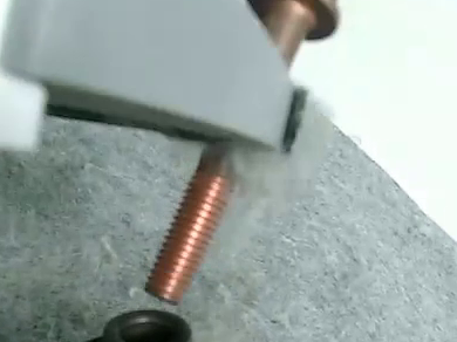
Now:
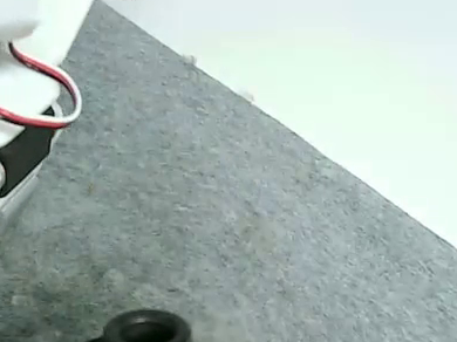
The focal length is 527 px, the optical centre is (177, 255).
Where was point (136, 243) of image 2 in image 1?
[244, 264]
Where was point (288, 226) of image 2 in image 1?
[384, 278]
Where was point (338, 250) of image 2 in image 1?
[428, 311]
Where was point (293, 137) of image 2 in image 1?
[396, 187]
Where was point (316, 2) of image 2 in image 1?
[452, 60]
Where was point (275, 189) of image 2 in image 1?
[375, 237]
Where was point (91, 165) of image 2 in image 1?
hidden
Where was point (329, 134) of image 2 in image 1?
[435, 191]
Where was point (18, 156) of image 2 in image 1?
moved
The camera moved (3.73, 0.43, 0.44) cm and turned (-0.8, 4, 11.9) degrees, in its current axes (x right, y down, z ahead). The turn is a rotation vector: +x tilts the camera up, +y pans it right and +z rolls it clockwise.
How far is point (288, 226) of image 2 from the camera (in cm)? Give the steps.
Same point in image 1: (384, 278)
Lens distortion: small
Corrected for the turn = (384, 278) rotated by (0.8, -4, -11.9) degrees = (342, 232)
Parallax in x = 342 - 288 = 54 px
Pixels from centre = 342 - 177 = 165 px
Depth = (focal length * move right - pixels from centre * move ahead) / parallax = (527 * 3.73 - 165 * 0.44) / 54 = (1965.71 - 72.6) / 54 = 1893.11 / 54 = 35.1 cm
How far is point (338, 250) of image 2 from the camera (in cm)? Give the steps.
Same point in image 1: (428, 311)
Lens distortion: small
Corrected for the turn = (428, 311) rotated by (0.8, -4, -11.9) degrees = (389, 254)
Parallax in x = 389 - 338 = 51 px
Pixels from centre = 389 - 177 = 212 px
Depth = (focal length * move right - pixels from centre * move ahead) / parallax = (527 * 3.73 - 212 * 0.44) / 51 = (1965.71 - 93.28) / 51 = 1872.43 / 51 = 36.7 cm
